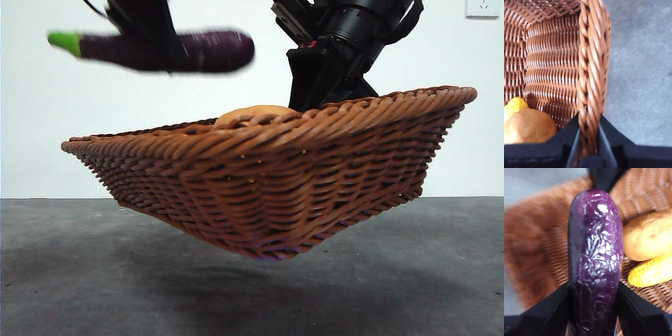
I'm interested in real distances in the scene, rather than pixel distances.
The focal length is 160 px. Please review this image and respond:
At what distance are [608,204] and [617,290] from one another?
58mm

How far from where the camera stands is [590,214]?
9.5 centimetres

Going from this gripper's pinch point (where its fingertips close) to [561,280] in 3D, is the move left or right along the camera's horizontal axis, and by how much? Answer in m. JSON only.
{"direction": "left", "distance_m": 0.045}

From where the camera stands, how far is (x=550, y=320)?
0.081 m

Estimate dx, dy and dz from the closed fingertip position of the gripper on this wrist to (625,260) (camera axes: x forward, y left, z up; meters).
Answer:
(0.127, -0.058, 0.013)

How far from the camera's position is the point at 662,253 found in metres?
0.213

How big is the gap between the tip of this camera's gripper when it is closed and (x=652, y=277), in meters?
0.123

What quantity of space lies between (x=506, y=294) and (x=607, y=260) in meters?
0.287

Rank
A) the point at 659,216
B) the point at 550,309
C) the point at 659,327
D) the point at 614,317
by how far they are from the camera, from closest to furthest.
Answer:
1. the point at 659,327
2. the point at 550,309
3. the point at 614,317
4. the point at 659,216

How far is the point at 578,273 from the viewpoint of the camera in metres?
0.100

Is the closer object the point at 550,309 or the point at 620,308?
the point at 550,309

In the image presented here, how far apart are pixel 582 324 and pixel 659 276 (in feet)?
0.516

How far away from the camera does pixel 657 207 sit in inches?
10.03

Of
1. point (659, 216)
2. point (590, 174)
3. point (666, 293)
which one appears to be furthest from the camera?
point (666, 293)

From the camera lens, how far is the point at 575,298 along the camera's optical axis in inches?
4.11

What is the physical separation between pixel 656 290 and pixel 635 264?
5.2cm

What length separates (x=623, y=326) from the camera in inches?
4.09

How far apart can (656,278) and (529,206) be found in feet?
0.643

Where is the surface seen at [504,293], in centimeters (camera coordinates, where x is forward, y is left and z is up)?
(31.6, 16.3, -8.1)

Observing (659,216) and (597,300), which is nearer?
(597,300)

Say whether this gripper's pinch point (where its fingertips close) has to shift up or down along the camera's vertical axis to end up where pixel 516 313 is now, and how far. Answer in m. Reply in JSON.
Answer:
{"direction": "down", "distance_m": 0.091}

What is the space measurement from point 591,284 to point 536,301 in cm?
12.0

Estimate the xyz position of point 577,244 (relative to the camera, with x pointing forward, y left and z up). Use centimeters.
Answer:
(9.8, 0.6, 0.4)

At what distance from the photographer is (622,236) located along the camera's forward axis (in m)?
0.105

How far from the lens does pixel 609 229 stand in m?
0.097

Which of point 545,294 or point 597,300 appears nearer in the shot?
point 597,300

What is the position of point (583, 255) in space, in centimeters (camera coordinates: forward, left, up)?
(9.7, 0.3, -0.2)
